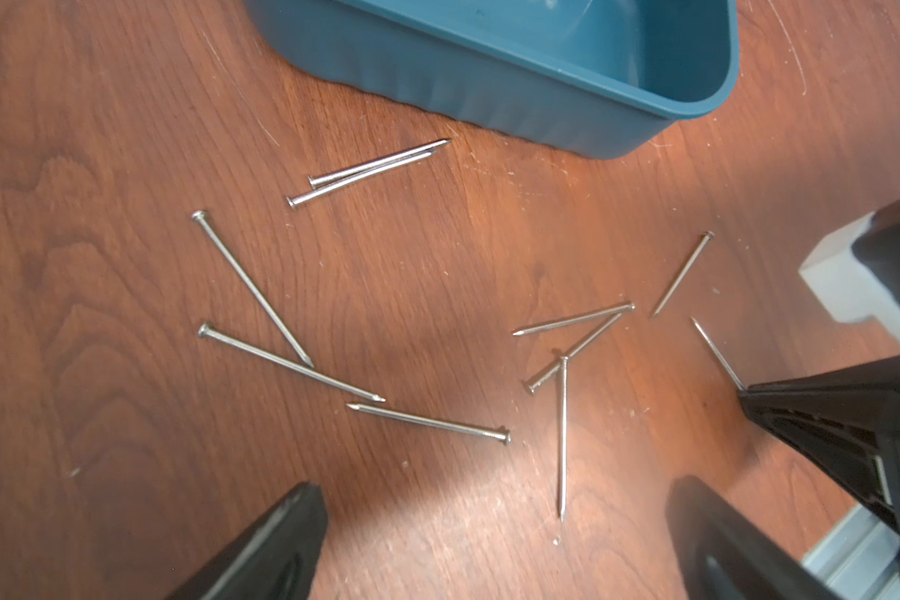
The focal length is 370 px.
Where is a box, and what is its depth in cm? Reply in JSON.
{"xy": [467, 77], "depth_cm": 15.9}
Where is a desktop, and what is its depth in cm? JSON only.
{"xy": [99, 117], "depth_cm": 14.9}
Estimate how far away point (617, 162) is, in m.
0.234
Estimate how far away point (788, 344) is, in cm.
25.4
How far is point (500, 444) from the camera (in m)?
0.177
